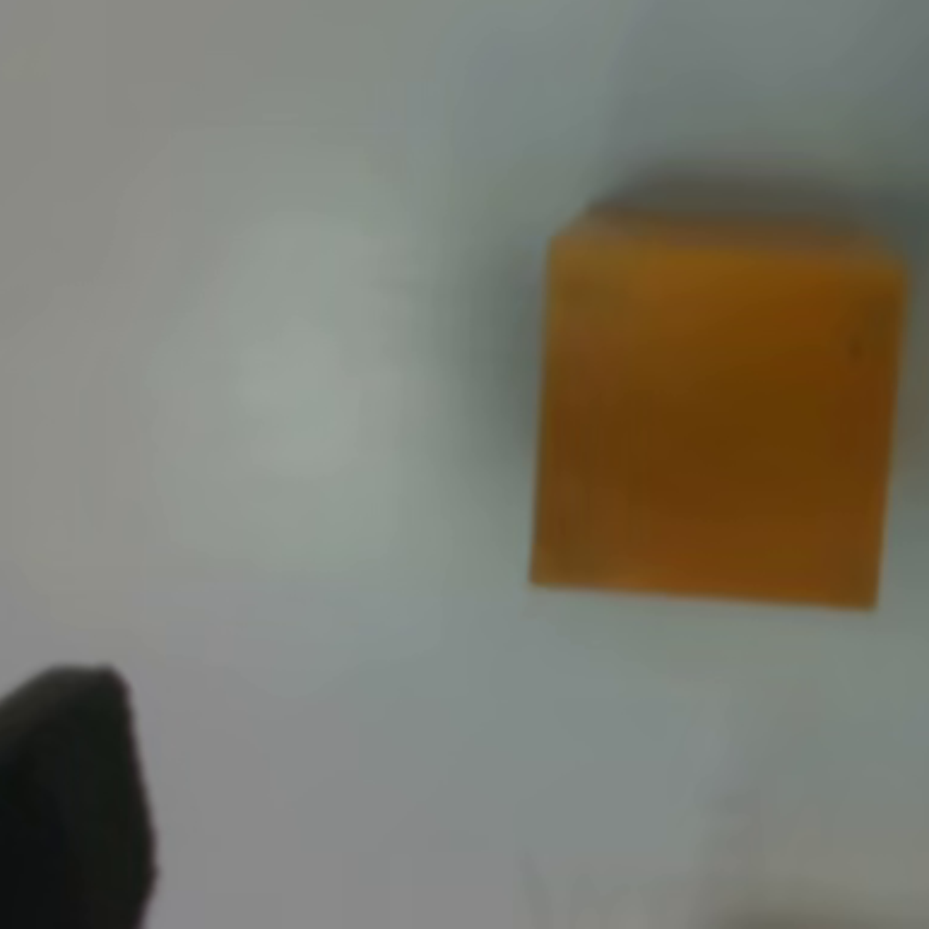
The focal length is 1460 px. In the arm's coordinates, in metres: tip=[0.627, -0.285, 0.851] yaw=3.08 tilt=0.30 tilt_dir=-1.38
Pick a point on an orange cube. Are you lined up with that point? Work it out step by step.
Orange cube: pixel (716, 410)
Spot straight below the gripper: (711, 567)
Error right in the picture ≈ 0.000 m
Error up in the picture ≈ 0.018 m
Picture right, in the arm's axes = (cos(yaw), sin(yaw)) = (cos(3.08), sin(3.08)) = (-0.998, 0.062)
Picture up, in the arm's axes = (-sin(yaw), cos(yaw)) = (-0.062, -0.998)
Move = error right × picture right + error up × picture up = 0.000 × (-0.998, 0.062) + 0.018 × (-0.062, -0.998) = (-0.001, -0.018) m
New position = tip + move = (0.627, -0.285) + (-0.001, -0.018) = (0.626, -0.303) m
Length of the move = √((-0.001)² + (-0.018)²) = 0.018 m
Lined up (within 0.02 m)? 0.018 < 0.02, so yes
